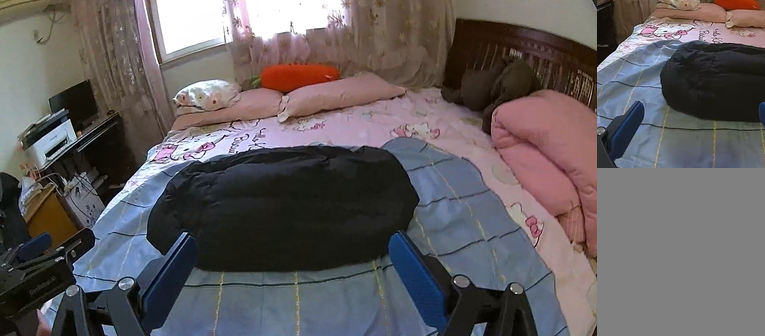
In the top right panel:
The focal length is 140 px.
Depth check: which is nearer the camera, the black garment @ (737,81) or point (629,53)?
the black garment @ (737,81)
How far away does the pink bedsheet @ (708,33) sit from the point where this was shot?
90.5 cm
Depth to point (656,69), please.
60.1 cm
Point (658,84) closer than 110 cm to the lens? True or false?
true
Can you tell how far point (667,117) is from the camera?
45.2 cm
Of the two, point (746,155) and point (705,54), which one is farther back?
point (705,54)
the depth at point (690,135)?
40.8 cm
